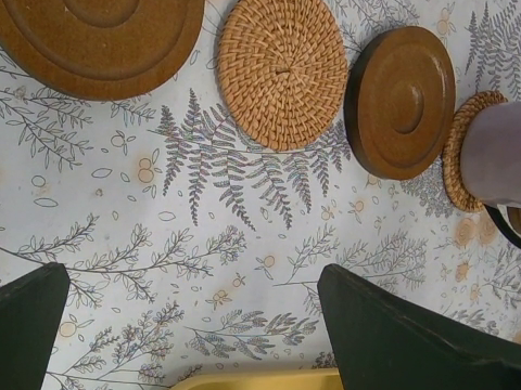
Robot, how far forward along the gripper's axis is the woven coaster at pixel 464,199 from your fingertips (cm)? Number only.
16.7
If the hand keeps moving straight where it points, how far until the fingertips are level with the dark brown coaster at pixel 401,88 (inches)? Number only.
7.4
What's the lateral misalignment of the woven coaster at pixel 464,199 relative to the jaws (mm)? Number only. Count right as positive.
234
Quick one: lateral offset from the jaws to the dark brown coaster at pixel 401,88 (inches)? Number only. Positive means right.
5.8
